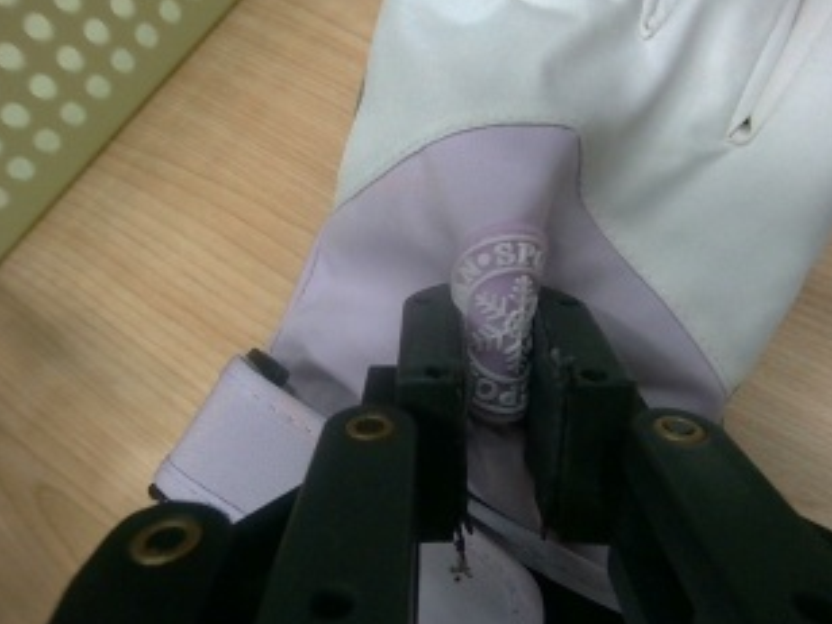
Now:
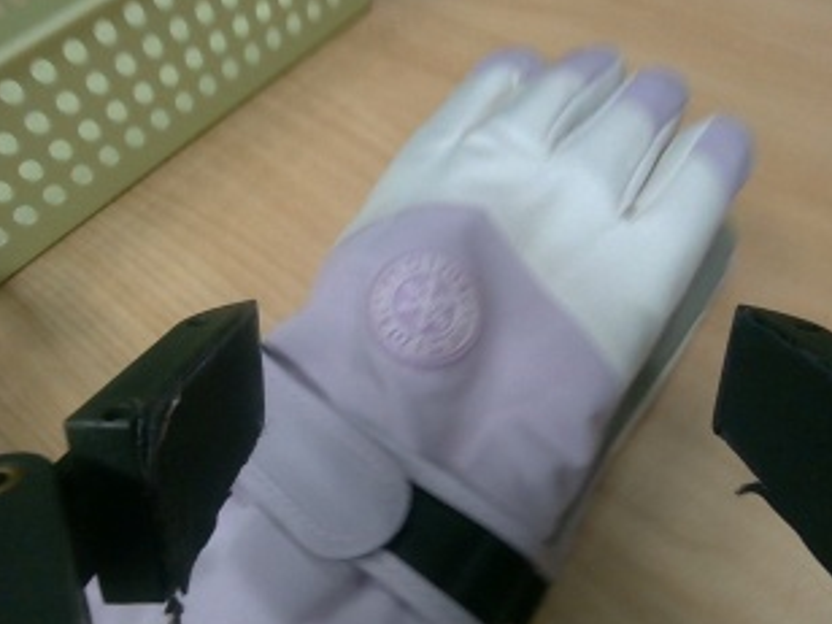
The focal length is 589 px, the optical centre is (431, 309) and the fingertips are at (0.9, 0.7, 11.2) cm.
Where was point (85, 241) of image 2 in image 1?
[67, 216]
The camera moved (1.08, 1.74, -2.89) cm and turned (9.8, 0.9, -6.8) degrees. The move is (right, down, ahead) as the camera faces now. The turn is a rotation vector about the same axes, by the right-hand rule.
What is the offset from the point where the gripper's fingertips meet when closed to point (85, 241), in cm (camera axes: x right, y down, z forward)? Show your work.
Same point in image 1: (67, 216)
Lens distortion: small
Without the rotation = (67, 216) rotated by (-9.8, -0.9, 6.8) degrees = (69, 274)
Disparity in y = 274 − 241 = 33 px
Pixels from centre = 274 − 309 = -35 px
Depth = (focal length × move down − pixels from centre × move ahead) ÷ disparity = (589 × 1.74 − (-35) × (-2.89)) ÷ 33 = (1024.86 − 101.15) ÷ 33 = 923.71 ÷ 33 = 28.0 cm
Right of the camera ≈ -16.6 cm
Down from the camera ≈ -3.2 cm
From the fingertips = (right, down, depth) − fingertips = (-16.6, -3.2, 28.0) − (0.9, 0.7, 11.2) = (-17.5, -3.9, 16.8) cm
Between the fingers? no
